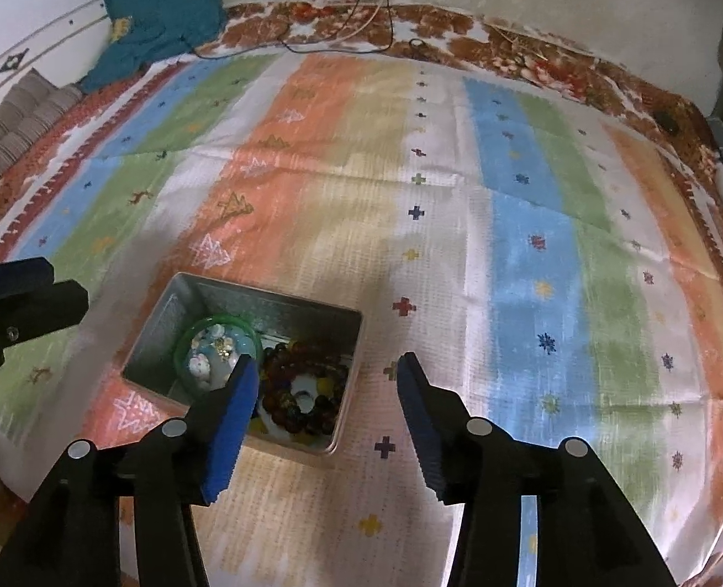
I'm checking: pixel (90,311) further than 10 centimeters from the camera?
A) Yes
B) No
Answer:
A
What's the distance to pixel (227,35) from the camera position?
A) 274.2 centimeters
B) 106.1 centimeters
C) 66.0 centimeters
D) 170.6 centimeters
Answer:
C
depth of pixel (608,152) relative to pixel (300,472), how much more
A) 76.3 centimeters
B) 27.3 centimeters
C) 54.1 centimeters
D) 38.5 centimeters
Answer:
B
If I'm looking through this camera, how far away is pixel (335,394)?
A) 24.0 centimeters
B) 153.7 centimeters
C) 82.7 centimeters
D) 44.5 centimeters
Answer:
A
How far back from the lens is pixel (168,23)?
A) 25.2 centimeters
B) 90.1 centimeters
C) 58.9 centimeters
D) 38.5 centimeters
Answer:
C
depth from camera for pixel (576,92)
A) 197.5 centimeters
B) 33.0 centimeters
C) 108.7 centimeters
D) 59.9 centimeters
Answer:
D
